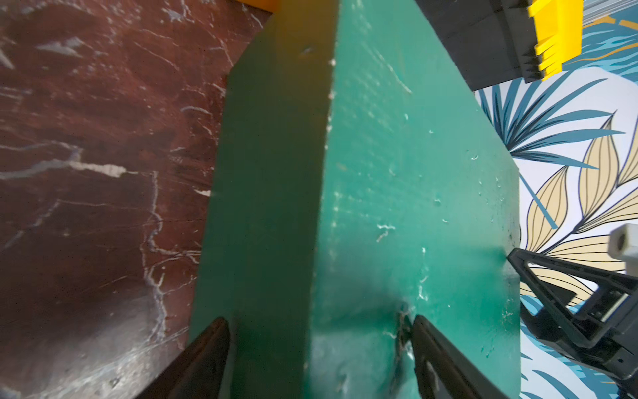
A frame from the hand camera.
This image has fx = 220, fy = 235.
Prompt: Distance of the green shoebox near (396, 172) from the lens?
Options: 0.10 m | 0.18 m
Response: 0.10 m

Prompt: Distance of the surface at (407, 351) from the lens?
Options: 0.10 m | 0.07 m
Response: 0.10 m

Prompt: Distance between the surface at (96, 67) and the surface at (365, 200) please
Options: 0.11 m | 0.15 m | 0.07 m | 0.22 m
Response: 0.15 m

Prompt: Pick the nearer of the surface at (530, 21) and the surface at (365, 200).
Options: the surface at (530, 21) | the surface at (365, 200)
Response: the surface at (365, 200)

